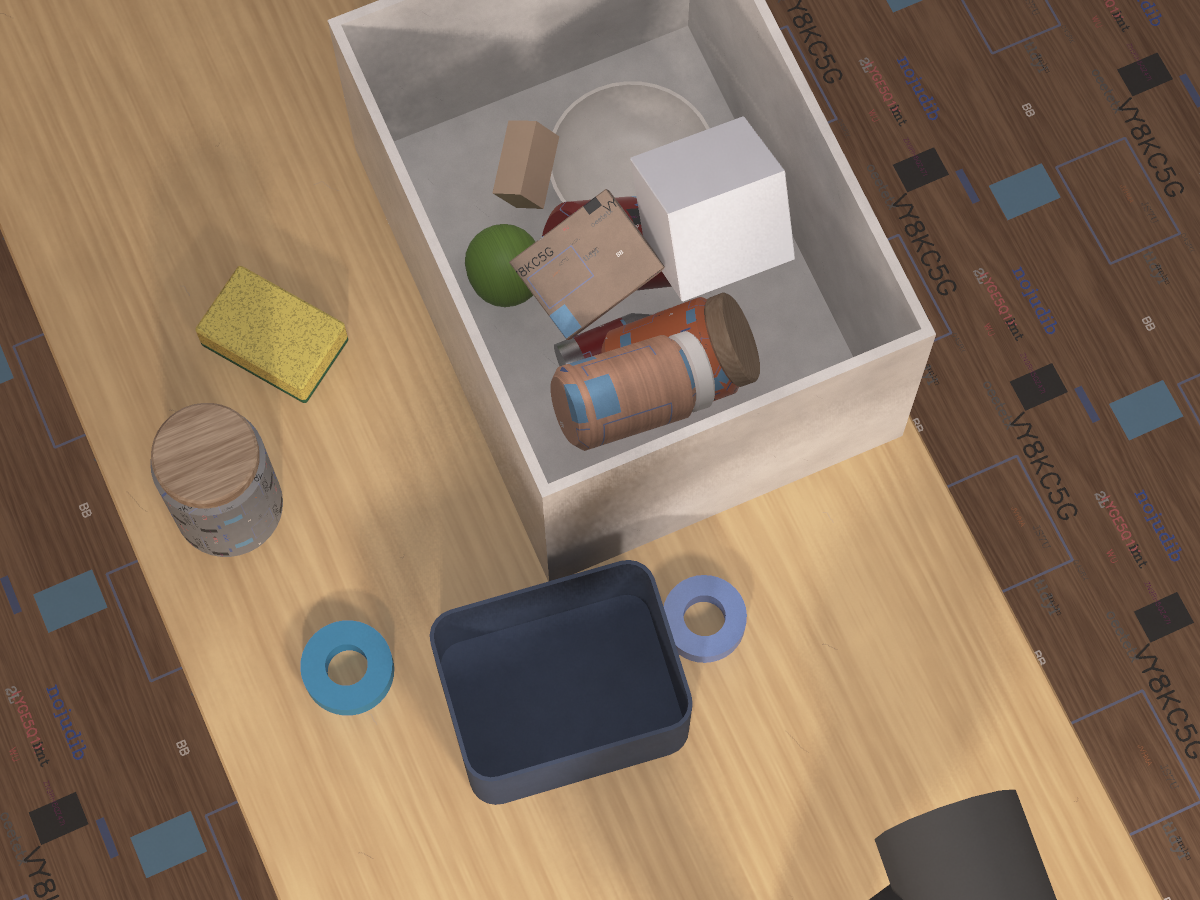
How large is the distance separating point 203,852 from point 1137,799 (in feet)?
3.404

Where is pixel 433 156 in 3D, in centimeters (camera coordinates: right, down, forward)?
(-13.5, -23.8, 209.2)

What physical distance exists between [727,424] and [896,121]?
4.655ft

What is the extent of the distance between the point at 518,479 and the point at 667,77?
1.363 feet

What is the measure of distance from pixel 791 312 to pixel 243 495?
46.6cm

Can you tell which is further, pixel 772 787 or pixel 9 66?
pixel 9 66

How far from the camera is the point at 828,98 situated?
10.323 feet

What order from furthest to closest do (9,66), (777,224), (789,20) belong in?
(789,20)
(9,66)
(777,224)

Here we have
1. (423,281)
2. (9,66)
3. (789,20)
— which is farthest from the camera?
(789,20)

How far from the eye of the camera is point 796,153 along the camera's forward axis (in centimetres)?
195.2

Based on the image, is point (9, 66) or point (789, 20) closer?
point (9, 66)

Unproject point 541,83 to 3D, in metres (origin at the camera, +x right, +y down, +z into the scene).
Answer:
(-0.048, -0.300, 2.113)

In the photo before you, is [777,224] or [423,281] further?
[423,281]

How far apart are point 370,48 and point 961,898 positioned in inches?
34.93

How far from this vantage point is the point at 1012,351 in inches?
119.70

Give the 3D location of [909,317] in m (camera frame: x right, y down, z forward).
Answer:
(0.219, -0.094, 1.829)

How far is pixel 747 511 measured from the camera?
6.556ft

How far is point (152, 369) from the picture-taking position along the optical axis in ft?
6.684

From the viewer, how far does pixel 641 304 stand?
2050 mm

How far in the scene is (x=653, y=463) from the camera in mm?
1807

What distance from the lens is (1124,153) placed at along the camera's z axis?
10.241ft

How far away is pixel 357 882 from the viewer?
190.8 cm

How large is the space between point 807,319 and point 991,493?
39.14 inches
